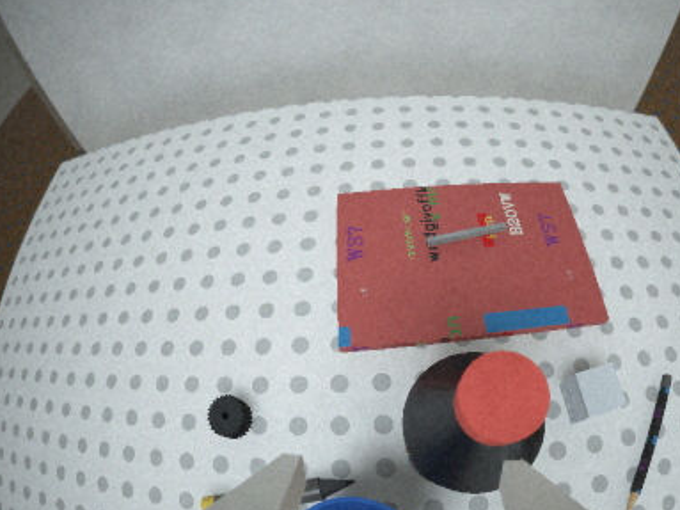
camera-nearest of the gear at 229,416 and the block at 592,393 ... The block.
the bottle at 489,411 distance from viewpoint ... 103 millimeters.
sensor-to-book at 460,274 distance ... 327 millimeters.
